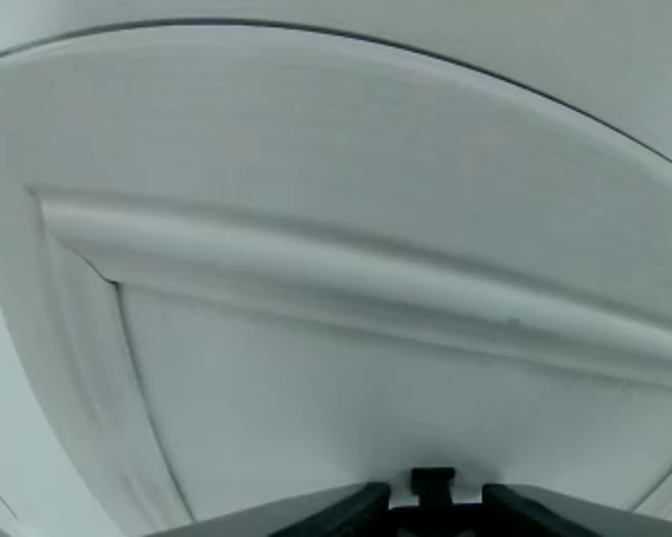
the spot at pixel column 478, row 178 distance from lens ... 5.8 cm.
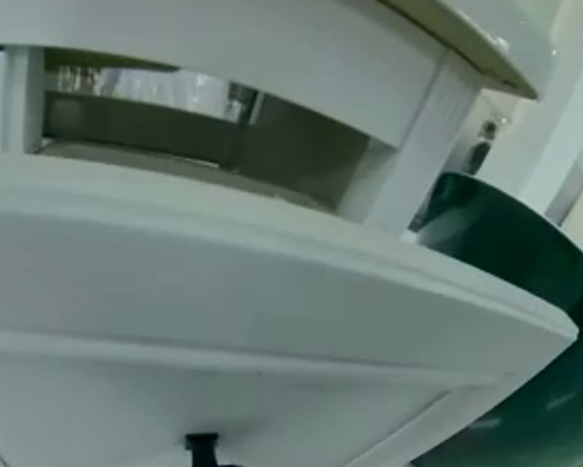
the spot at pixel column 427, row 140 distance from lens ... 27.8 cm.
